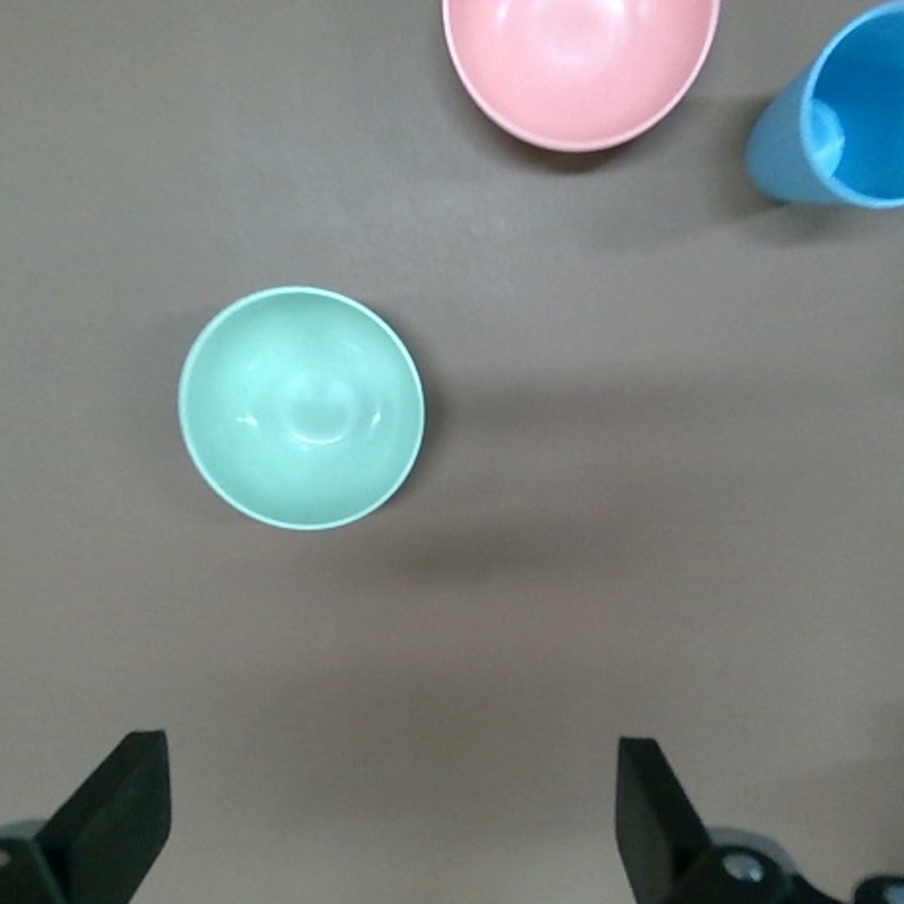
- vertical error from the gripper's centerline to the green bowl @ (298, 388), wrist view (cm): up 7.7
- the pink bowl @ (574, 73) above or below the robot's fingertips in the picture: above
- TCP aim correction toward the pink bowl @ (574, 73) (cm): right 8.2 and up 25.0
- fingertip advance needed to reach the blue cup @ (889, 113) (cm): 25.1
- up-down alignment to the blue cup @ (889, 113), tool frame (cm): up 21.9
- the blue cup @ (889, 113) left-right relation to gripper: right
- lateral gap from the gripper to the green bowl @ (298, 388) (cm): left 7.7
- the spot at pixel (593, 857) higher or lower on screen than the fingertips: lower
